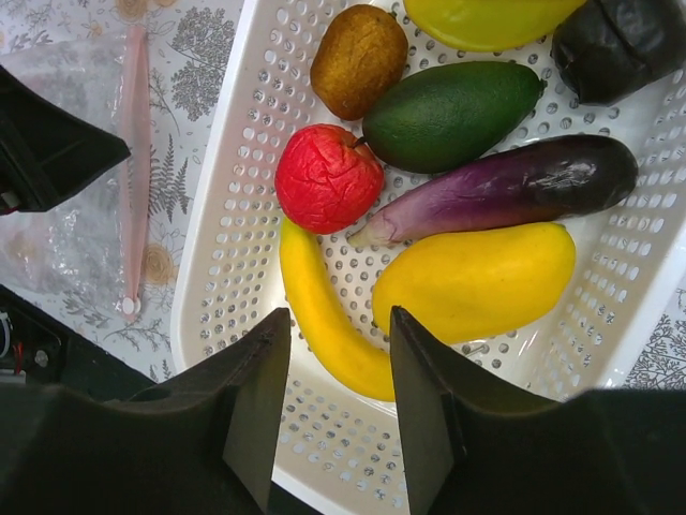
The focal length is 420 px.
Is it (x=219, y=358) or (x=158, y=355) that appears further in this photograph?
(x=158, y=355)

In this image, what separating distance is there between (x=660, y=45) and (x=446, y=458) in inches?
8.66

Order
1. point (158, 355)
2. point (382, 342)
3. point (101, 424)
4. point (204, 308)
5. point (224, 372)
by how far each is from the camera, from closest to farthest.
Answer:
point (101, 424) < point (224, 372) < point (204, 308) < point (382, 342) < point (158, 355)

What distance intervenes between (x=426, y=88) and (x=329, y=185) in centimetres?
7.4

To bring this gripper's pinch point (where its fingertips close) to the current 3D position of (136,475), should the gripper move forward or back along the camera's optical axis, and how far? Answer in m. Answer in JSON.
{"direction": "back", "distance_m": 0.102}

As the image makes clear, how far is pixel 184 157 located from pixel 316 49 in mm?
158

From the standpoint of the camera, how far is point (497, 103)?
22.0 cm

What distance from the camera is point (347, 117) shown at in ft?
0.887

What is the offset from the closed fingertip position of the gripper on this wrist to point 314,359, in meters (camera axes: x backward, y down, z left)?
(-0.184, 0.058, 0.021)

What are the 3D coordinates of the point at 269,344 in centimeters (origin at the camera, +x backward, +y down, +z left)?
(-10.6, 2.1, 1.9)

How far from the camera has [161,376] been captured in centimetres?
40.8

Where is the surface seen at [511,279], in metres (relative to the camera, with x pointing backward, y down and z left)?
(-0.220, 0.009, -0.088)

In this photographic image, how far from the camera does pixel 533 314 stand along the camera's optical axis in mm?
230

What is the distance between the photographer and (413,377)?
9.7 centimetres

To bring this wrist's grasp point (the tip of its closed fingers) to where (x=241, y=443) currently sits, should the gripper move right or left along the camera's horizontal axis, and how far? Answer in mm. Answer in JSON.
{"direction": "left", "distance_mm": 18}

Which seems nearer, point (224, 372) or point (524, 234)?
point (224, 372)

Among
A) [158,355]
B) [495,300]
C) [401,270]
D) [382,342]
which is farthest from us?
[158,355]

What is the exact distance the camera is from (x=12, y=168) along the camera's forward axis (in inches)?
8.77

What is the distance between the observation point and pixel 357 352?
28.4 centimetres

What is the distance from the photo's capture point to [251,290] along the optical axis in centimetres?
32.2

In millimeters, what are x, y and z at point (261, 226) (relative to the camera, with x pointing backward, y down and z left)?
(-305, -25, 60)

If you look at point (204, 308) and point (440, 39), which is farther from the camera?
point (204, 308)

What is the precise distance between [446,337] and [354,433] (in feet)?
0.356

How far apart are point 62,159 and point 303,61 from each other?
0.160 metres

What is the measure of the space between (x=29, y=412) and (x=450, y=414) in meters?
0.054

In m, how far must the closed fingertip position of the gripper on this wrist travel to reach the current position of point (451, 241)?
0.114

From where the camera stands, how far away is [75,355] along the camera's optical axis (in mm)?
458
